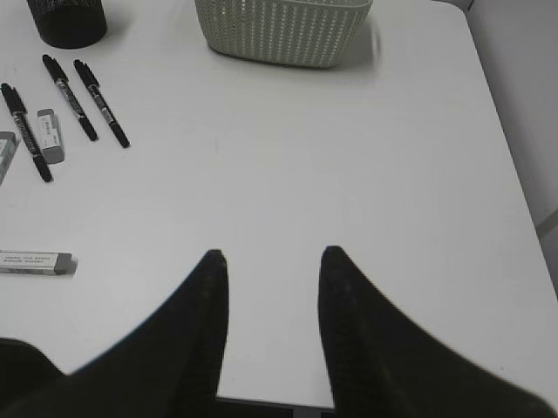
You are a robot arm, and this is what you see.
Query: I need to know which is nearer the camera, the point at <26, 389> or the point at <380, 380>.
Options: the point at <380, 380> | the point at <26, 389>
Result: the point at <380, 380>
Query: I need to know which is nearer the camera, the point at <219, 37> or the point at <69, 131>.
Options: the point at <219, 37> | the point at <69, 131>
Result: the point at <69, 131>
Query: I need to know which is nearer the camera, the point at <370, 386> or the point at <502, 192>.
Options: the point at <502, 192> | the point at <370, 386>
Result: the point at <370, 386>
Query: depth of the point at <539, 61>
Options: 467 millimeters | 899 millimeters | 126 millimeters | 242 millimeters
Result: 467 millimeters
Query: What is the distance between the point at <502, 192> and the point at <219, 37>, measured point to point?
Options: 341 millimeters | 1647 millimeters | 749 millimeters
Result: 341 millimeters
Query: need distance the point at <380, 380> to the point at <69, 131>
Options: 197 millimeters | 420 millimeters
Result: 420 millimeters
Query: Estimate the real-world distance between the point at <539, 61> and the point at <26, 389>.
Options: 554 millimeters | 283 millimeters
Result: 554 millimeters
